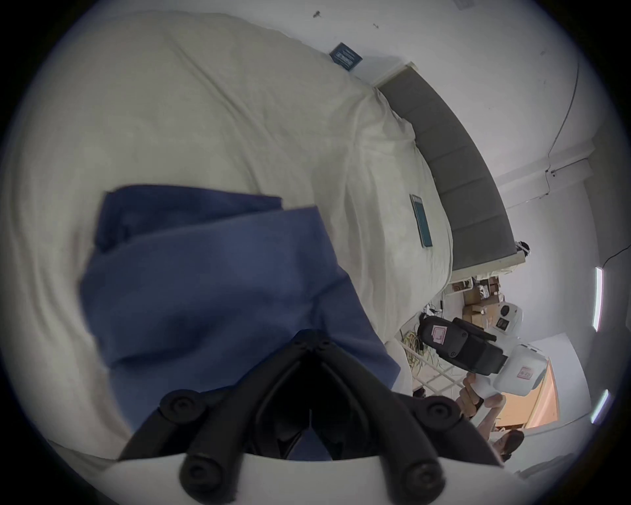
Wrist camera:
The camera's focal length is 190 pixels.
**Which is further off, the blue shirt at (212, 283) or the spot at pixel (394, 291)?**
It would be the spot at pixel (394, 291).

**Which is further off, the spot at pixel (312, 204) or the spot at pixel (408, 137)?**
It would be the spot at pixel (408, 137).

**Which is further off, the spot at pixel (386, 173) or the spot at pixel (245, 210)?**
It would be the spot at pixel (386, 173).

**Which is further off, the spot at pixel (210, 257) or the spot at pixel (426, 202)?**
It would be the spot at pixel (426, 202).

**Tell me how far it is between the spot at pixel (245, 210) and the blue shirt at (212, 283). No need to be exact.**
Looks like 3 inches.

